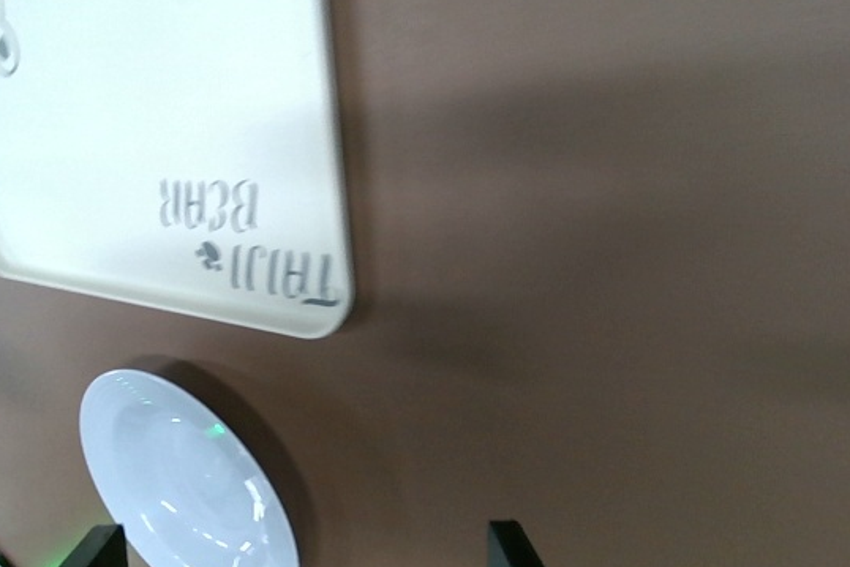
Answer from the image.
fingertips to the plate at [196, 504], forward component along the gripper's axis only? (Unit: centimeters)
It's 30.7 centimeters.
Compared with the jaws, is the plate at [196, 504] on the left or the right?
Easy: left.
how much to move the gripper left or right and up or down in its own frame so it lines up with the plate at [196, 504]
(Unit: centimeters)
Move 10.8 centimeters to the left and 13.2 centimeters down.
